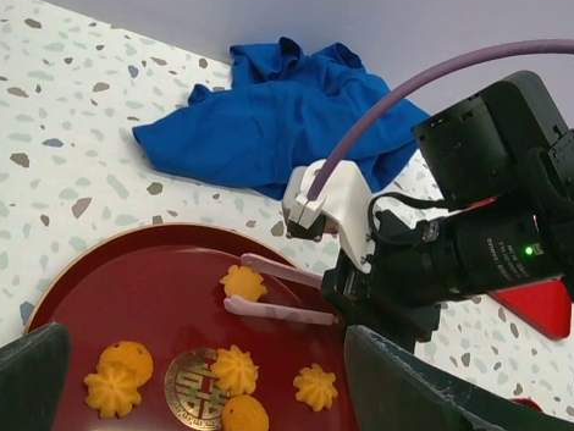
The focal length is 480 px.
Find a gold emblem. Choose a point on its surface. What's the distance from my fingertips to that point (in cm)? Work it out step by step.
Where the fingertips would meet: pixel (206, 337), depth ~ 14.8 cm
Gold emblem: pixel (196, 401), depth ~ 39.5 cm
Forward = object depth - fingertip depth = 39.5 - 14.8 = 24.7 cm
Right of the fingertips ~ -2.2 cm
Down from the fingertips ~ 9.3 cm
Distance = sqrt(forward**2 + right**2 + down**2) = sqrt(24.7**2 + (-2.2)**2 + 9.3**2) = 26.5 cm
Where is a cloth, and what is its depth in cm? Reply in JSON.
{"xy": [293, 103], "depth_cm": 52.8}
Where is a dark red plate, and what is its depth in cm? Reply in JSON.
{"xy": [147, 286], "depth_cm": 43.1}
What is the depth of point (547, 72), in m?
0.675
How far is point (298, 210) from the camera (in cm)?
31.1
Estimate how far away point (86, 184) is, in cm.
46.4
